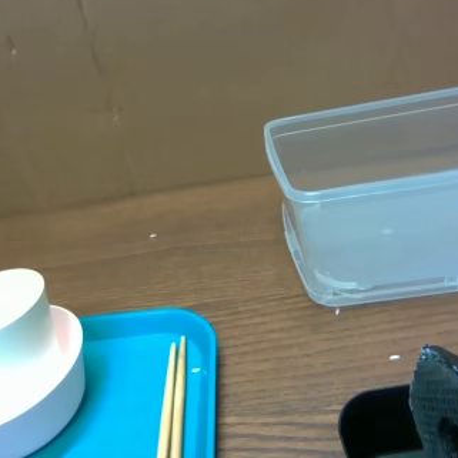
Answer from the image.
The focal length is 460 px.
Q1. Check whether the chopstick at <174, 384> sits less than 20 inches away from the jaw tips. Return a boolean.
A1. true

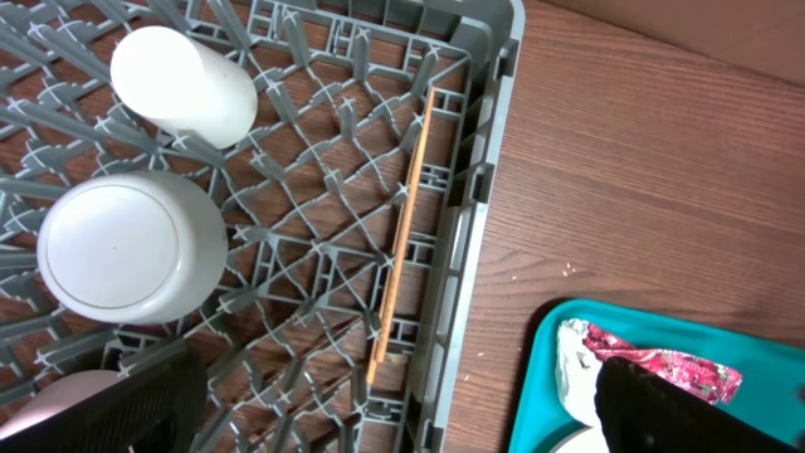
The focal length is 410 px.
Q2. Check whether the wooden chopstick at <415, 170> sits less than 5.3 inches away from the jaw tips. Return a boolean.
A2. false

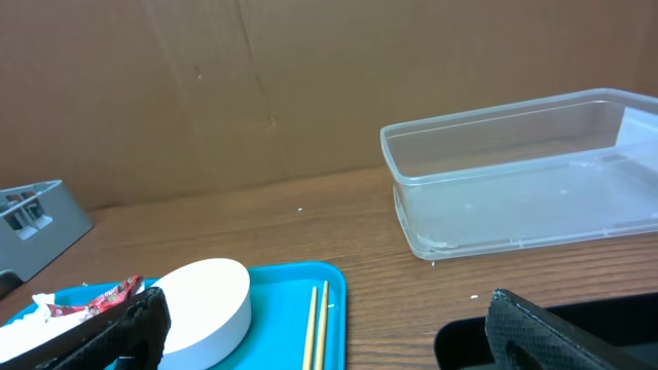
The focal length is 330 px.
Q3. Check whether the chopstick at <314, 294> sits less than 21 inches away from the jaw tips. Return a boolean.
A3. true

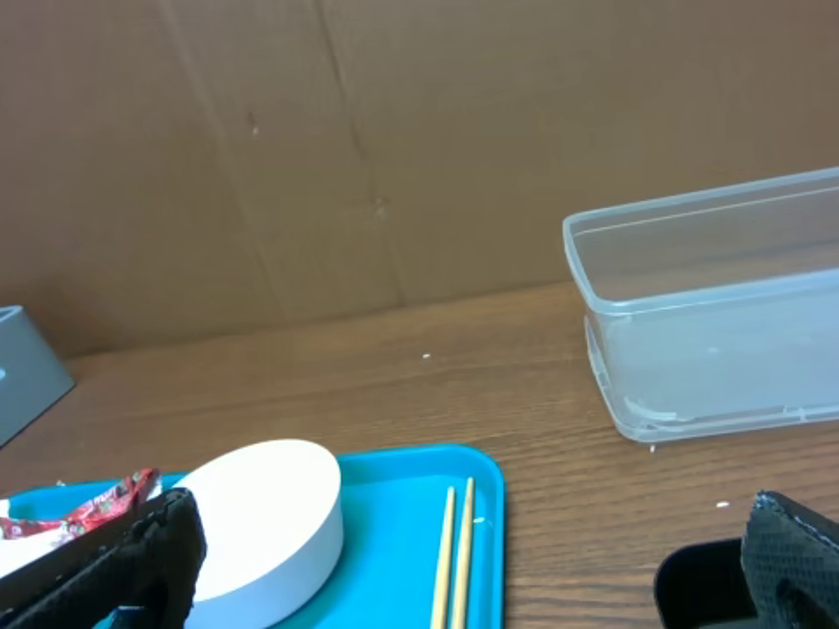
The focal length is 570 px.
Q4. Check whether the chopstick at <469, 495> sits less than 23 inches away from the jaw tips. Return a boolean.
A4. true

